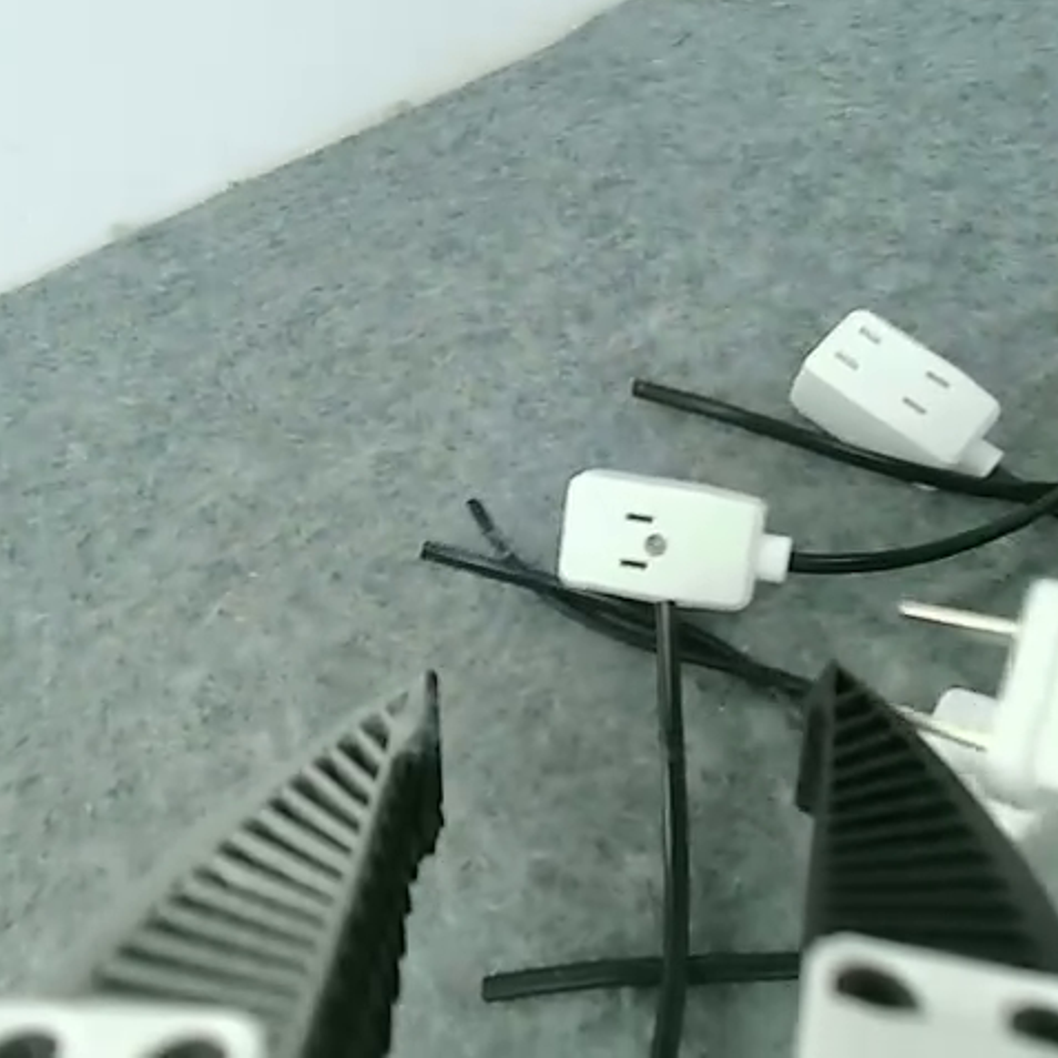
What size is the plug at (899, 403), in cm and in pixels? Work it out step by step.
Physical size ≈ 5.7 cm
Endpoints: (814, 350), (996, 464)
Size in the image = √((996 − 814)² + (464 − 350)²) = 215 px
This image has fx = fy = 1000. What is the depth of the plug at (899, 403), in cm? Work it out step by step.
Depth = focal length × physical size / size in the image = 1000 × 5.7 / 215 = 26.5 cm
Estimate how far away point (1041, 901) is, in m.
0.078
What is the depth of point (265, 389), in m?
0.329
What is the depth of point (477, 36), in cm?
41.4
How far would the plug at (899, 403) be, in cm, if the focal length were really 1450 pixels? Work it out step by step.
Depth = focal length × physical size / size in the image = 1450 × 5.7 / 215 = 38.4 cm
